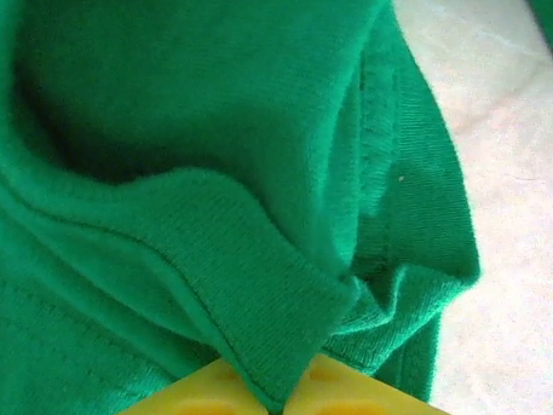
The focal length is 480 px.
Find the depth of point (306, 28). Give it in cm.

9.0

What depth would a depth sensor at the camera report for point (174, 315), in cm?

8.6

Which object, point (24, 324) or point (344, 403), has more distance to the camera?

point (24, 324)

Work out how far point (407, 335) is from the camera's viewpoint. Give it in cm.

10.0

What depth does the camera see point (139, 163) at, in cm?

9.3

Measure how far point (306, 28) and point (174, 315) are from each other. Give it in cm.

5.9

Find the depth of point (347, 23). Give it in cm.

9.1

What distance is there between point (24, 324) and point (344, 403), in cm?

6.4

